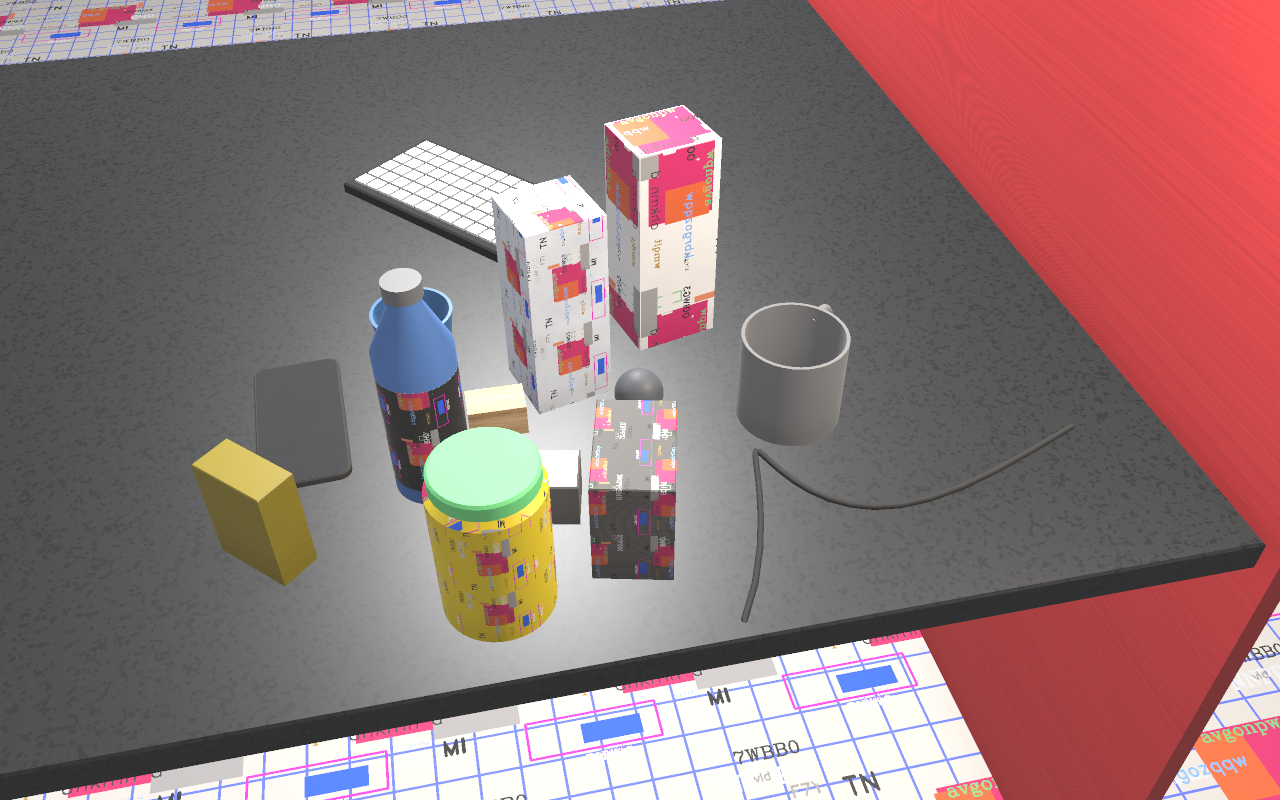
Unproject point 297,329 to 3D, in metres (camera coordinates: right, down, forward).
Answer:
(-0.329, -0.068, 1.074)

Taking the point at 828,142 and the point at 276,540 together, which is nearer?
the point at 276,540

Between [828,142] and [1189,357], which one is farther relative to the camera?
[828,142]

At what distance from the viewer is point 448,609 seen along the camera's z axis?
793 mm

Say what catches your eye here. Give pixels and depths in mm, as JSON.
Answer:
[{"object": "box", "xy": [633, 489], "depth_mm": 779}, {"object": "mug", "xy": [788, 391], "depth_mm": 911}]

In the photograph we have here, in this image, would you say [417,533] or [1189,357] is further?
[1189,357]

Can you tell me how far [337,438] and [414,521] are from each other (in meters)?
0.12

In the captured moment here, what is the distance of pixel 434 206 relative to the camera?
1.21 m

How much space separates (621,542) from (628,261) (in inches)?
11.70

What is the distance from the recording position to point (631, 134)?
0.94 meters

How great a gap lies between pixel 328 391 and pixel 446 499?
12.94 inches

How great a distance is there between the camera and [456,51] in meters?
1.54

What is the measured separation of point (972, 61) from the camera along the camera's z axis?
1237 millimetres

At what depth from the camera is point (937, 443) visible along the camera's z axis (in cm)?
95.3

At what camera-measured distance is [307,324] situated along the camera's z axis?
3.544 feet

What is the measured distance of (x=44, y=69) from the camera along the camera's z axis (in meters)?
1.50

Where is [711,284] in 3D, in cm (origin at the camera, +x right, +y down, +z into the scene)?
(6.6, -10.7, 103.7)

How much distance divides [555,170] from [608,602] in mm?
635
